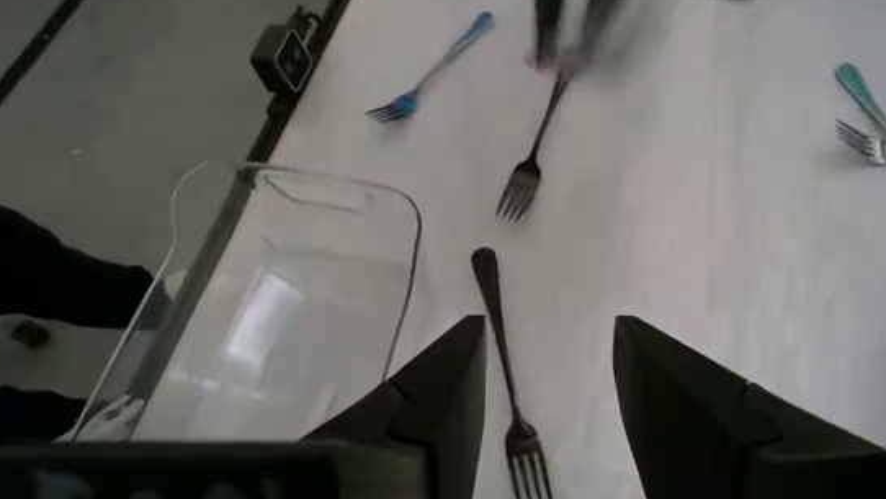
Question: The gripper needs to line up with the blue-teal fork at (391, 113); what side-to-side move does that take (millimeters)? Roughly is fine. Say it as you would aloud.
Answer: left one hundred twenty millimetres

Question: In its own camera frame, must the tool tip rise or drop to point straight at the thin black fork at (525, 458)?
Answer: down

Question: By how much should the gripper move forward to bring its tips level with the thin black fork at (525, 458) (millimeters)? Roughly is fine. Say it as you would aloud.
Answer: one hundred ninety-two millimetres

